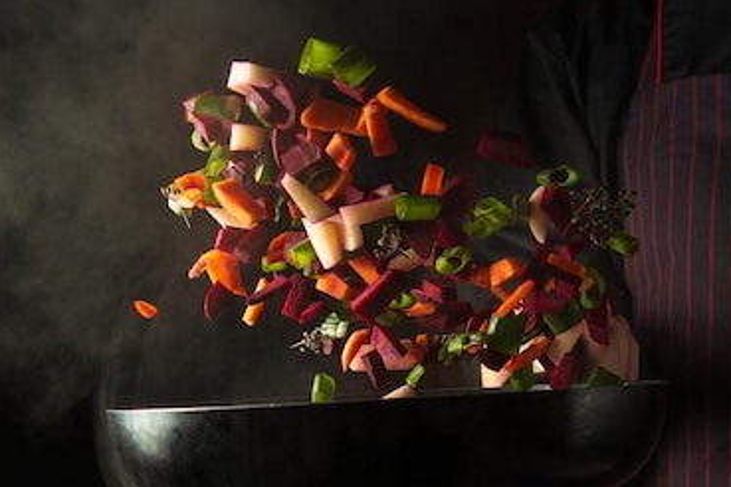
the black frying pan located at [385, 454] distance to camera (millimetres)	809
